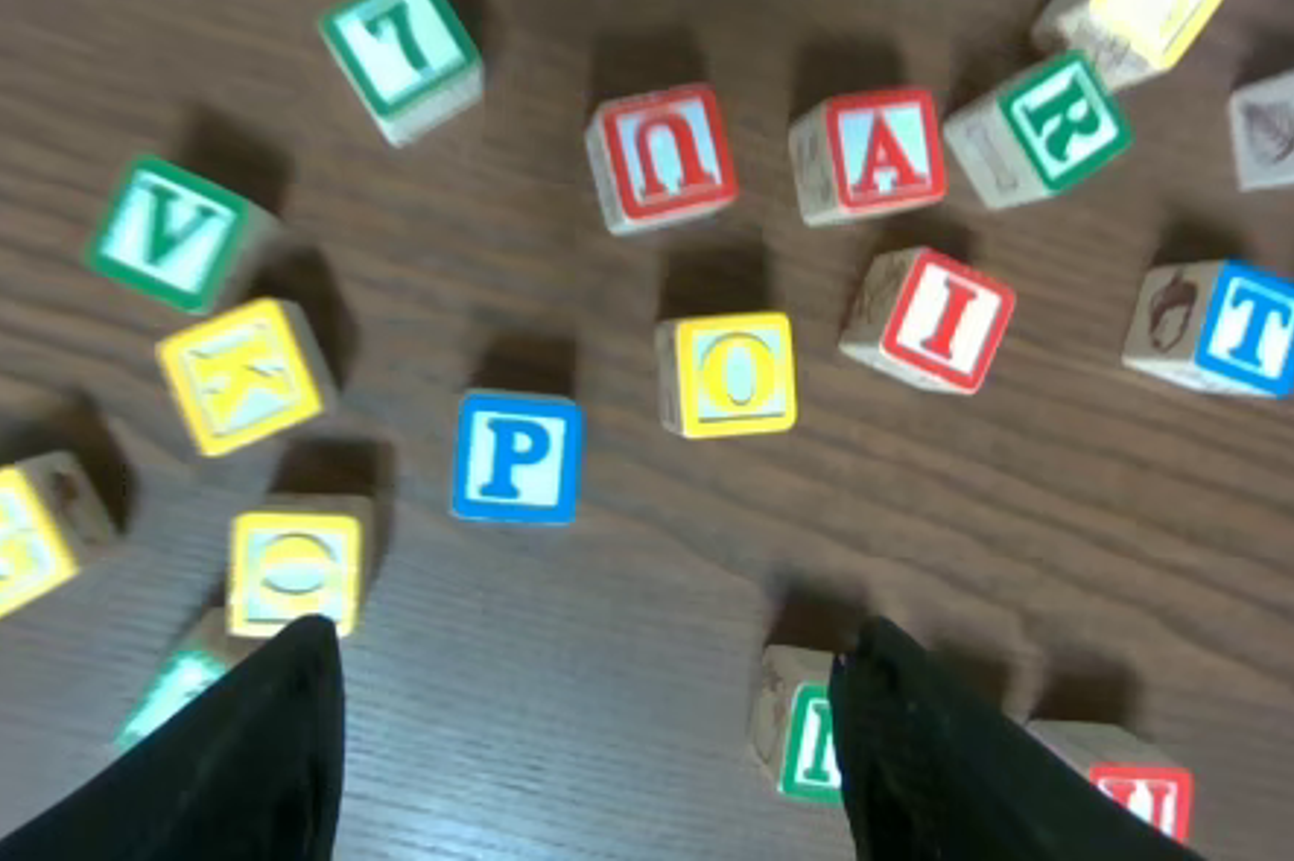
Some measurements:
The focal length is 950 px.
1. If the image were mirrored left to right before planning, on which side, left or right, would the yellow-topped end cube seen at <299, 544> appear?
right
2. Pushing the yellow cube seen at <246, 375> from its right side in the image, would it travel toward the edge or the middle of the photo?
the edge
